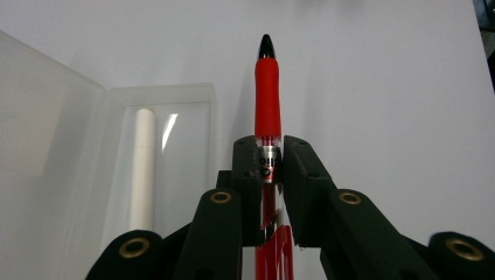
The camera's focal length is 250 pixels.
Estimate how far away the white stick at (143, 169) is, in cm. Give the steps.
True size ≈ 1.2 cm
Edge pixels: (133, 168), (153, 170)
Apparent size = √((153 - 133)² + (170 - 168)²) = 20 px
Depth = focal length × true size / apparent size = 250 × 1.2 / 20 = 15.0 cm
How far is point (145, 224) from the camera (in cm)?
14.4
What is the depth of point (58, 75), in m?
0.146
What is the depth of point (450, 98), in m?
0.168
